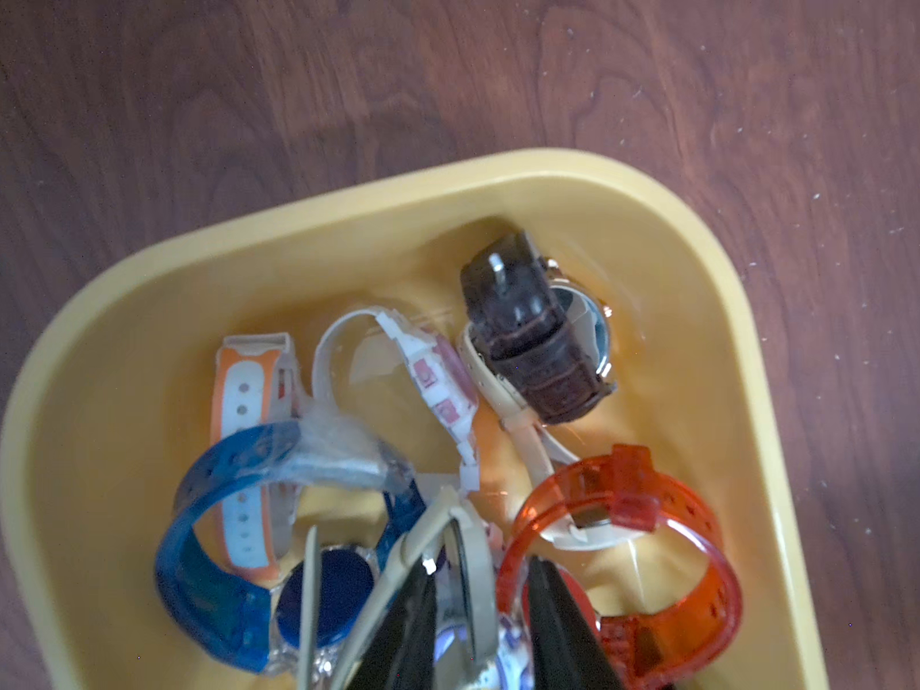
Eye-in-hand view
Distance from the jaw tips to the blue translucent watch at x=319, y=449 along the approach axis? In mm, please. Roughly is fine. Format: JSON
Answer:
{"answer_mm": 16}
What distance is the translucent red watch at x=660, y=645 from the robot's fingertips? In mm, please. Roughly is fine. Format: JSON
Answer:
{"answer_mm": 75}
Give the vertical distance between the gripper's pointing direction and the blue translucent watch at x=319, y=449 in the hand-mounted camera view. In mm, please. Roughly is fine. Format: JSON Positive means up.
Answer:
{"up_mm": 21}
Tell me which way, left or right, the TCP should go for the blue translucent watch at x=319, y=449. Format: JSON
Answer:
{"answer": "left"}
